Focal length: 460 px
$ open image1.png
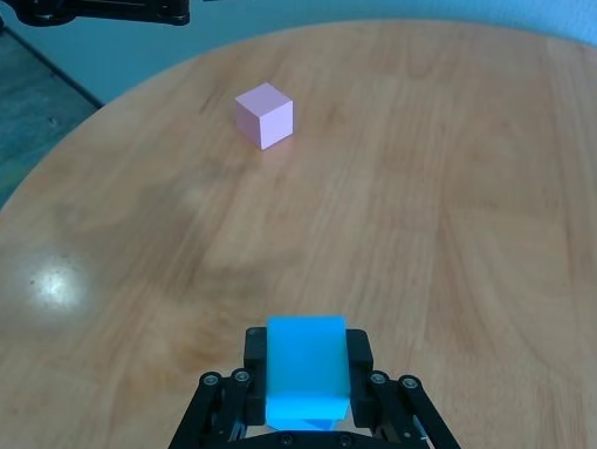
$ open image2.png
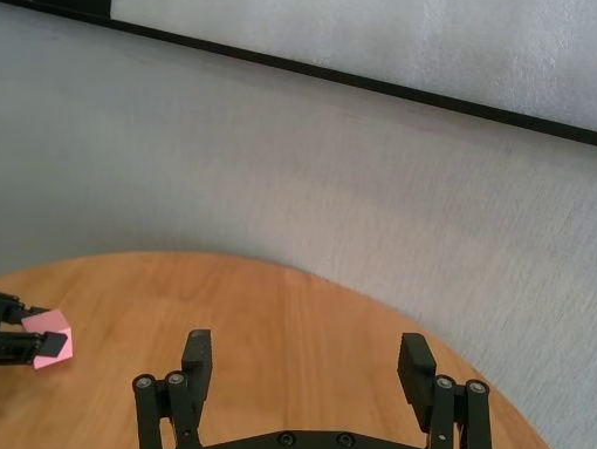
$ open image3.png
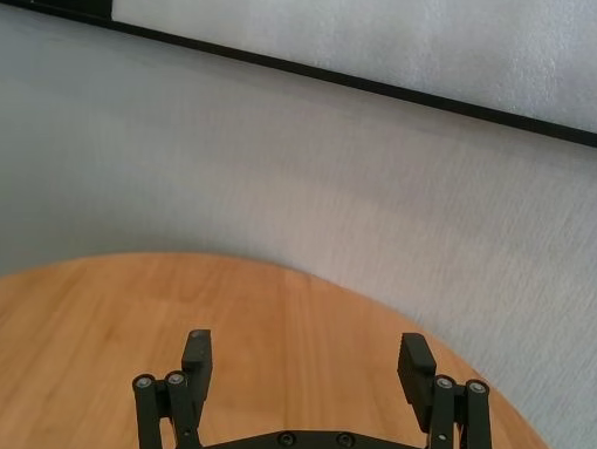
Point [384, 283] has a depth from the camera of 55.3 centimeters.
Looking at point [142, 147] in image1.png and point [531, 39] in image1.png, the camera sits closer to point [142, 147] in image1.png.
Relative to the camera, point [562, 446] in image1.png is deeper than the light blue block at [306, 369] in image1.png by 5.4 centimeters.
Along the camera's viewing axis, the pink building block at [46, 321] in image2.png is 36.7 centimeters out.
